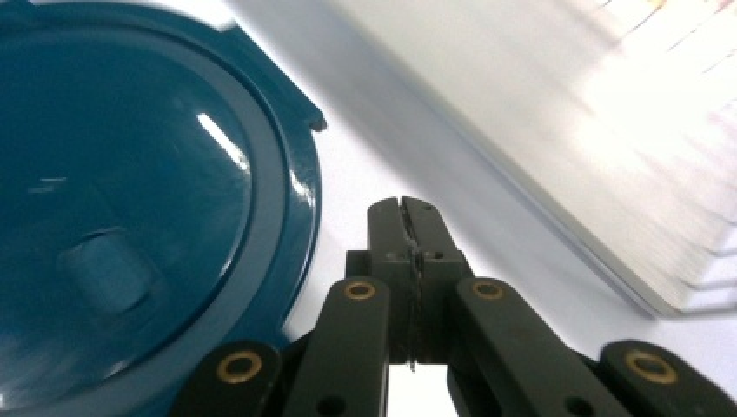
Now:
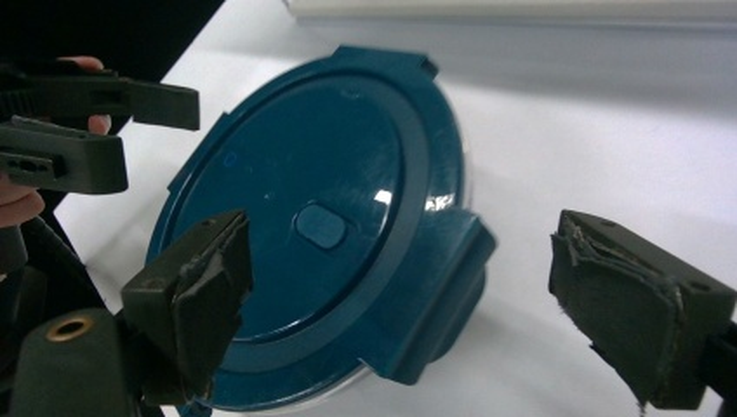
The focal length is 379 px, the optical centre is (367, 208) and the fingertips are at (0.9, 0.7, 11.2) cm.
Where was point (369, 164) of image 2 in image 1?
[205, 222]
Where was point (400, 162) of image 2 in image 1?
[243, 235]
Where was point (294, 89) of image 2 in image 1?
[147, 37]
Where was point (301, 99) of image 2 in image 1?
[144, 59]
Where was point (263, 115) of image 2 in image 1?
[80, 45]
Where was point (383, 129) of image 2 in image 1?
[238, 184]
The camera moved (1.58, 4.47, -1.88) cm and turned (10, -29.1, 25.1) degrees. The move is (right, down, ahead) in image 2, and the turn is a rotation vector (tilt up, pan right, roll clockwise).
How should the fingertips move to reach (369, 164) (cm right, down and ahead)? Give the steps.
Same point in image 1: (205, 222)
Lens distortion: small
Corrected for the turn = (205, 222) rotated by (-10, 29.1, -25.1) degrees = (434, 310)
Shift in y = 310 - 164 = 146 px
Pixels from centre = 310 - 208 = 102 px
Depth = (focal length · move down - pixels from centre · move ahead) / shift = (379 · 4.47 - 102 · (-1.88)) / 146 = (1694.13 - (-191.76)) / 146 = 1885.89 / 146 = 12.9 cm
Right of the camera = (x - centre x) · depth / focal length = (369 - 367) · 12.9 / 379 = 0.1 cm
Down from the camera = (y - centre y) · depth / focal length = (164 - 208) · 12.9 / 379 = -1.5 cm
Offset = (right, down, depth) - fingertips = (0.1, -1.5, 12.9) - (0.9, 0.7, 11.2) = (-0.8, -2.2, 1.7) cm
Would closing now pinch that exact spot? no
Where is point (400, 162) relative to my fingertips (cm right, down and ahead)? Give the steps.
Same point in image 1: (243, 235)
Lens distortion: small
Corrected for the turn = (243, 235) rotated by (-10, 29.1, -25.1) degrees = (473, 310)
Shift in y = 310 - 162 = 148 px
Pixels from centre = 310 - 208 = 102 px
Depth = (focal length · move down - pixels from centre · move ahead) / shift = (379 · 4.47 - 102 · (-1.88)) / 148 = (1694.13 - (-191.76)) / 148 = 1885.89 / 148 = 12.7 cm
Right of the camera = (x - centre x) · depth / focal length = (400 - 367) · 12.7 / 379 = 1.1 cm
Down from the camera = (y - centre y) · depth / focal length = (162 - 208) · 12.7 / 379 = -1.5 cm
Offset = (right, down, depth) - fingertips = (1.1, -1.5, 12.7) - (0.9, 0.7, 11.2) = (0.2, -2.2, 1.5) cm
Would closing now pinch that exact spot? no
